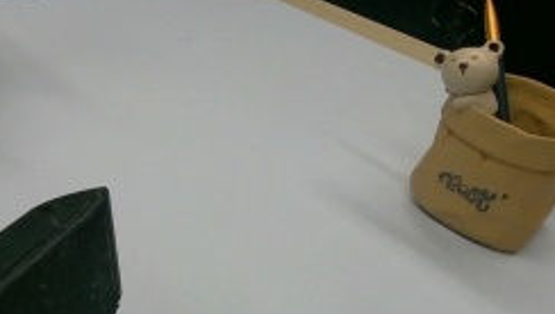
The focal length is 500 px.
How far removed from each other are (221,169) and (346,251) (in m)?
0.102

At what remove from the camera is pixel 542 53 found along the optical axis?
1890 millimetres

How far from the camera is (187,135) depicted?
1.160 ft

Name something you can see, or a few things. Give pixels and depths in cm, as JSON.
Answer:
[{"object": "tan sack-shaped ceramic pot", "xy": [501, 169], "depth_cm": 24.2}]

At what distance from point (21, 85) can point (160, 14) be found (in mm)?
194

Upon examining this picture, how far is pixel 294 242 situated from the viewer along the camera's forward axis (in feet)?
0.884

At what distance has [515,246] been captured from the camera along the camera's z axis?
26.4 centimetres

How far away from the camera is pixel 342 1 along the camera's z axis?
1651 millimetres

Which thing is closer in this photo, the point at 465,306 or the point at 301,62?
the point at 465,306

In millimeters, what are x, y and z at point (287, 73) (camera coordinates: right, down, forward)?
(10, -74, 447)

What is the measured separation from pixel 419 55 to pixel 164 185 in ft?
1.176

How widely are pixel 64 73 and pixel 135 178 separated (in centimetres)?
16.3

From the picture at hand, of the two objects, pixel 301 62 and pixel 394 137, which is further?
pixel 301 62

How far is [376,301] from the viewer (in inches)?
9.36

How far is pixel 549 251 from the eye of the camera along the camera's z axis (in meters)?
0.272

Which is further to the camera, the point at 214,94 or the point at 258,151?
the point at 214,94

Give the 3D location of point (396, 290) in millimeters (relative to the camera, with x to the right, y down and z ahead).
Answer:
(61, 67, 245)

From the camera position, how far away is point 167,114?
1.233 feet
